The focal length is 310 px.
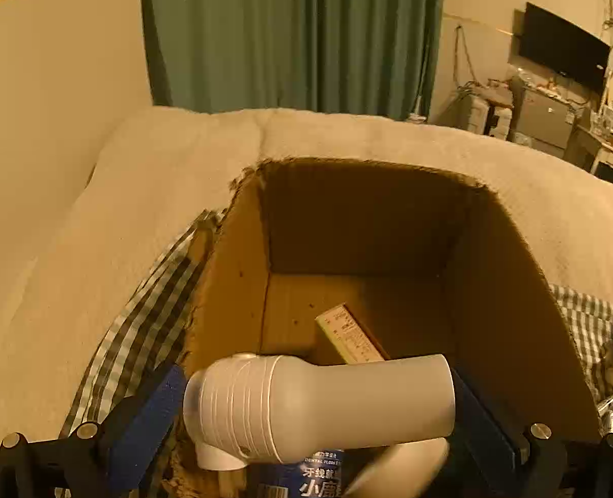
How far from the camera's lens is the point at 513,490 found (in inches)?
1.76

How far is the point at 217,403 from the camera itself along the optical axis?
0.083m

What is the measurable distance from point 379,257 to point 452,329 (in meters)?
0.111

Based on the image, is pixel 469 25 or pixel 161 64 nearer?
pixel 161 64

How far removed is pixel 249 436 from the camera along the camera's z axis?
0.079m

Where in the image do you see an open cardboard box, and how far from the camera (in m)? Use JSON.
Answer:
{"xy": [502, 252], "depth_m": 0.223}

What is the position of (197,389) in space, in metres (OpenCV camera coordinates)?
(-0.035, 0.044, 0.089)

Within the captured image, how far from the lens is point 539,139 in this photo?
1.438 metres

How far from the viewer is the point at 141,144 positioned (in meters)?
0.566

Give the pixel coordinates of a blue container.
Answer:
(304,484)

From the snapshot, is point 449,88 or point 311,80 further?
point 311,80

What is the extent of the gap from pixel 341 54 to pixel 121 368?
7.603ft

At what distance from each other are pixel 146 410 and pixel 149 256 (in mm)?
318

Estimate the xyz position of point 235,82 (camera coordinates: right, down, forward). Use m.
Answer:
(-0.314, -0.747, 1.241)

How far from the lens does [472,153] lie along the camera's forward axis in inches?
19.16

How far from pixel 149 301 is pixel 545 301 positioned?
1.091 feet

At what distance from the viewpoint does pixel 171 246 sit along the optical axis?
35.1cm

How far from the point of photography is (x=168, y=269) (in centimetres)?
30.9
